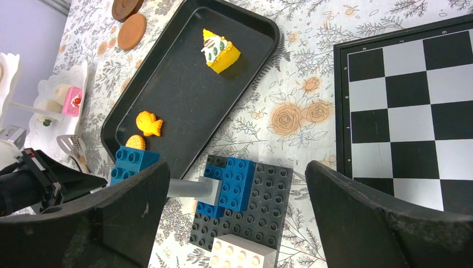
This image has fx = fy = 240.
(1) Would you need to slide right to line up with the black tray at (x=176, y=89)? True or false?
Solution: false
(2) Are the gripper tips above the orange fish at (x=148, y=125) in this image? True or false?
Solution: false
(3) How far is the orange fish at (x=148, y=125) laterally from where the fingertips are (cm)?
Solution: 16 centimeters to the left
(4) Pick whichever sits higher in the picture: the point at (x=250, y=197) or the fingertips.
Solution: the fingertips
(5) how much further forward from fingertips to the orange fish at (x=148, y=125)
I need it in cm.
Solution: approximately 21 centimeters
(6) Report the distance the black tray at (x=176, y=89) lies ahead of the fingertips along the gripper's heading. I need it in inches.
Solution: approximately 10 inches
